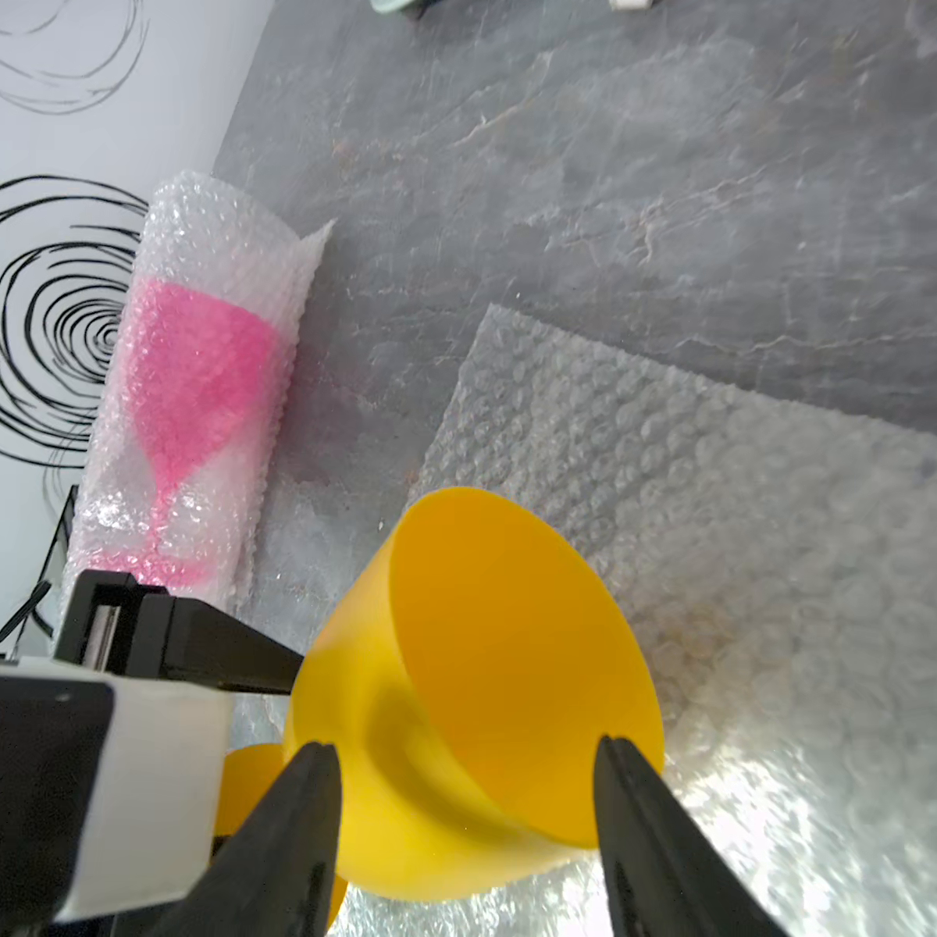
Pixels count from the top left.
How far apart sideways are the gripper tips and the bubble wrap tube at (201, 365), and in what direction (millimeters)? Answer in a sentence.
Relative to the jaws, the side-to-side position of the bubble wrap tube at (201, 365) is 158 mm to the left.
